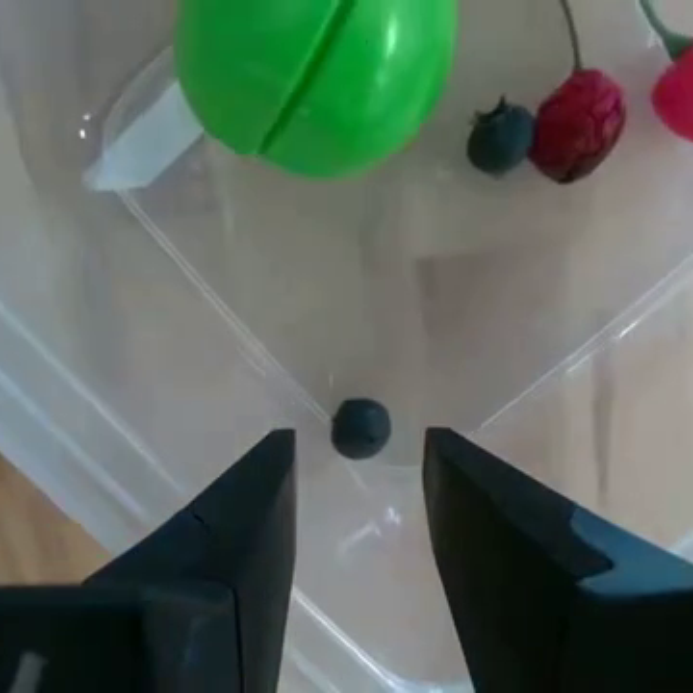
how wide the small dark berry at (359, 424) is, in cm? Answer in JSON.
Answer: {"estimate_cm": 1.5}
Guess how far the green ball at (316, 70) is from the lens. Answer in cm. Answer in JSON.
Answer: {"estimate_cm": 10.7}
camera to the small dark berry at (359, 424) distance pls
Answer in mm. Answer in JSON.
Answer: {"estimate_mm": 163}
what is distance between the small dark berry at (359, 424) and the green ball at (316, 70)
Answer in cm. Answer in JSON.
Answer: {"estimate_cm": 8.8}
